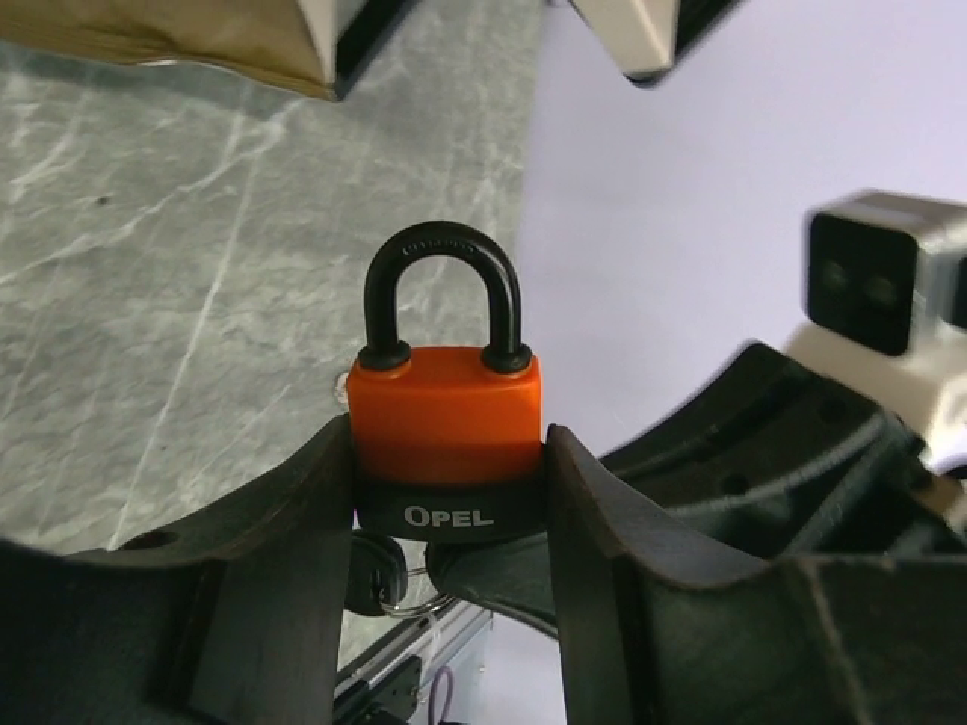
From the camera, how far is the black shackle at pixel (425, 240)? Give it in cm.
Looks like 11.2 cm.
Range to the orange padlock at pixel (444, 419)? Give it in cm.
Close to 12.1 cm.
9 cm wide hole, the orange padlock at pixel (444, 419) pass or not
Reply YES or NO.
YES
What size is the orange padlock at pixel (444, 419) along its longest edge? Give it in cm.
It's 6.9 cm long.
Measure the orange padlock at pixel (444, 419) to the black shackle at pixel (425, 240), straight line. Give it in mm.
Somewhere around 36 mm.
